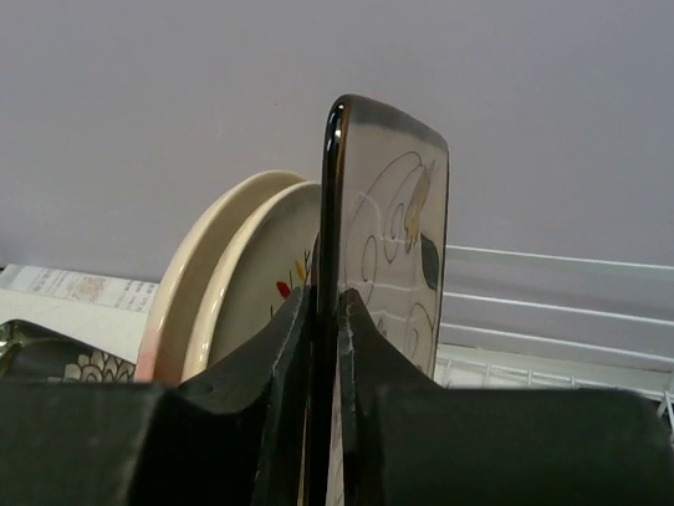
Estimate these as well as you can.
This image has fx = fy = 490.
Estimate depth: the cream floral plate near (387, 234). Report lengths in cm. -> 17.2
Determine whether the spot at pixel (70, 102) is located at a distance greater than 20 centimeters from the camera. (yes/no) -> yes
Depth to the spot at pixel (617, 320), please. Report lengths in cm. -> 36.3
Checking: how far is the spot at pixel (655, 128) from my camera right now? Report lengths in cm. -> 28.4
Compute the depth of the spot at pixel (534, 51) in camera coordinates. Report lengths in cm. -> 27.6
